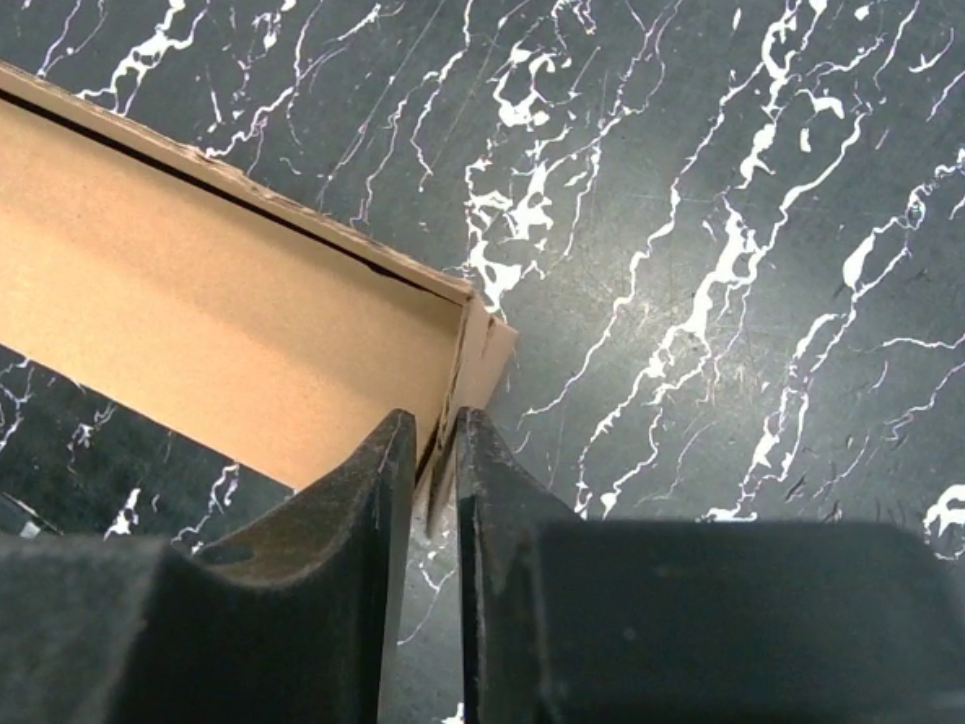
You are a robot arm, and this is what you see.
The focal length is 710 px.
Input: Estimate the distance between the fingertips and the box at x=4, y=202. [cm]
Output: 12.9
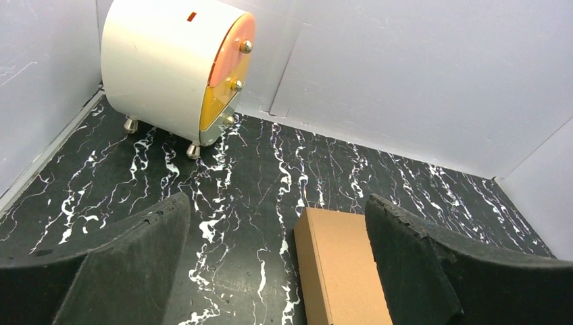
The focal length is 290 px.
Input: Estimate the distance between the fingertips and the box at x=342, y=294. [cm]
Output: 28.6
